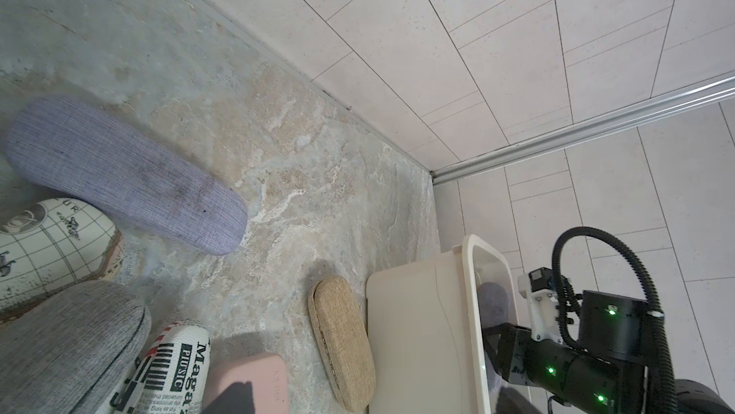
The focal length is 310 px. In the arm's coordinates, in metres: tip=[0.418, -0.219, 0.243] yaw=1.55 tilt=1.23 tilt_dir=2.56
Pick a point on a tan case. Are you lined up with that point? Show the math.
Tan case: at (340, 331)
Where the gripper would land if lowered vertically: (128, 385)
Offset right in the picture ≈ 0.201 m
Offset up in the picture ≈ 0.049 m
Picture right, in the arm's axes = (cos(yaw), sin(yaw)) = (cos(1.55), sin(1.55)) = (0.021, 1.000)
Picture up, in the arm's axes = (-sin(yaw), cos(yaw)) = (-1.000, 0.021)
Move = offset right × picture right + offset up × picture up = 0.201 × (0.021, 1.000) + 0.049 × (-1.000, 0.021) = (-0.045, 0.202) m
New position = tip + move = (0.418, -0.219) + (-0.045, 0.202) = (0.373, -0.017) m
Length of the move = √((-0.045)² + 0.202²) = 0.207 m
Lined up (within 0.02 m)? 0.207 ≥ 0.02, so no
